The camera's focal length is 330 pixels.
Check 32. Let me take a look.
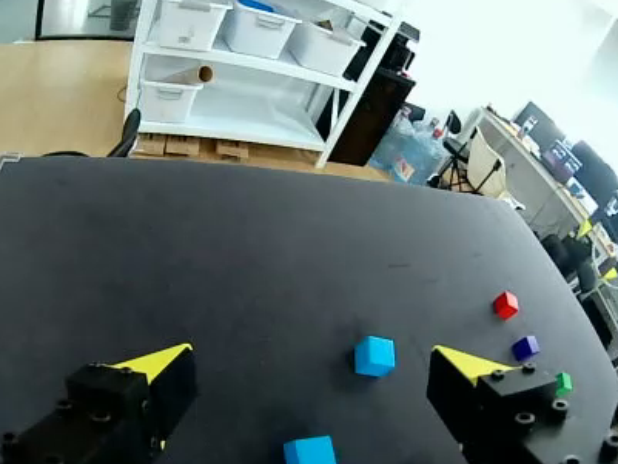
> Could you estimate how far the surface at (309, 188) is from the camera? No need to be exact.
0.48 m
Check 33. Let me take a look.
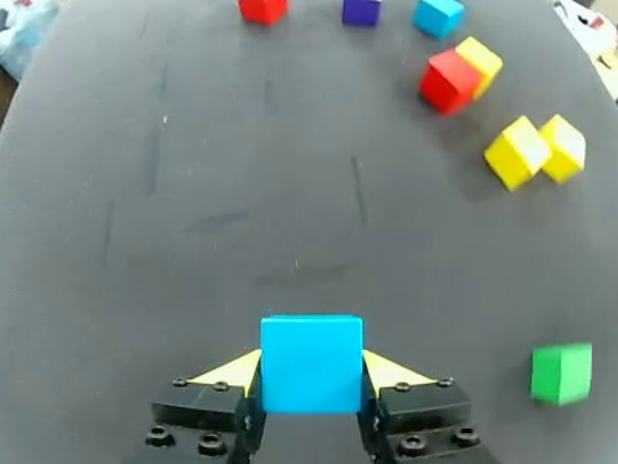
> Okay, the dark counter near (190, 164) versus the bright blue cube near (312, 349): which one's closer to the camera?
the bright blue cube
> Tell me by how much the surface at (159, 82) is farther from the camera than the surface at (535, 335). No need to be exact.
0.05 m
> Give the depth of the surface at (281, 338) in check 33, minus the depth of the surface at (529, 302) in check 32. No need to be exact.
-0.43 m
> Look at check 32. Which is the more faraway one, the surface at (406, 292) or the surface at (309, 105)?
the surface at (309, 105)
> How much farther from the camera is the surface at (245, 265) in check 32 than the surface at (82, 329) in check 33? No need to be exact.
0.18 m
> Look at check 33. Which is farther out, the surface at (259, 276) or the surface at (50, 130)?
the surface at (50, 130)
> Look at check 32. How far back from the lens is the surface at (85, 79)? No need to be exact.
1.66 m
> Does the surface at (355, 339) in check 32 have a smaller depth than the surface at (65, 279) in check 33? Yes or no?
no
